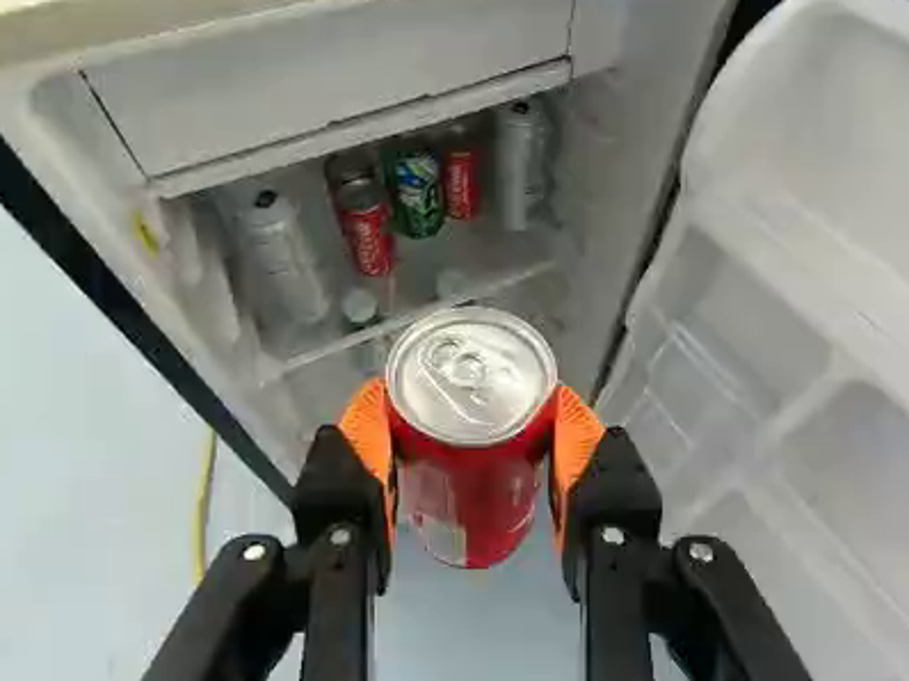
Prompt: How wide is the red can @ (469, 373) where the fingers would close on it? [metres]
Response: 0.047 m

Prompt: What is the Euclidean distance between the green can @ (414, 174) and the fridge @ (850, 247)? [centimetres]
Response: 41.5 cm

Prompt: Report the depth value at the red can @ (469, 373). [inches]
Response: 6.6 in

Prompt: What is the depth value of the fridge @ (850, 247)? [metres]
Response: 0.346 m

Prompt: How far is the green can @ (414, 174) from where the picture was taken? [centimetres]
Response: 60.3 cm

